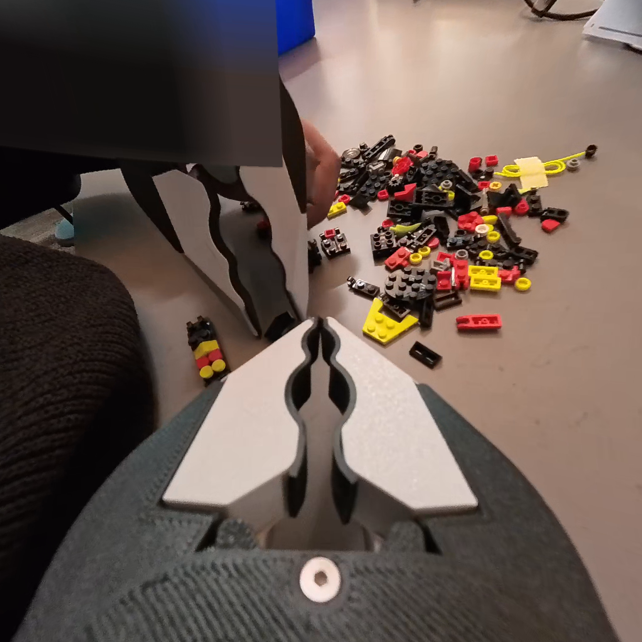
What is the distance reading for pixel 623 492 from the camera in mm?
132

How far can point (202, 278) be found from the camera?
0.262 meters

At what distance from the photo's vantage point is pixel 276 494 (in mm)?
66

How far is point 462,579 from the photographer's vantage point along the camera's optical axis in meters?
0.047

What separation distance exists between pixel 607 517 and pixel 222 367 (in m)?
0.196

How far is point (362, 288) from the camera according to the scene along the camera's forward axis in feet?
0.721

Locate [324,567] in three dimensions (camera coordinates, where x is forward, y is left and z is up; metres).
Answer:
(0.049, -0.001, -0.039)

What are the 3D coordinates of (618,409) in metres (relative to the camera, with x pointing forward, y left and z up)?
(0.150, -0.137, -0.042)

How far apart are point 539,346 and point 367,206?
0.520 feet

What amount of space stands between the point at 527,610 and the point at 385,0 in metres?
0.665

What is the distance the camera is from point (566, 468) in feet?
0.464

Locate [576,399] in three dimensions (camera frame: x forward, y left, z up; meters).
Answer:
(0.157, -0.122, -0.038)

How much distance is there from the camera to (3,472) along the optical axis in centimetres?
11.5

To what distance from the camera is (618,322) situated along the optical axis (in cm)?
17.4

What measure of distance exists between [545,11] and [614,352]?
0.391 metres

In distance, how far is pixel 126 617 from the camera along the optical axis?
4.3cm

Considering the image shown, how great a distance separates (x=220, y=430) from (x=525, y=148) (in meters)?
0.304

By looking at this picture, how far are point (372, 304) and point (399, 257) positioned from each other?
0.039 m
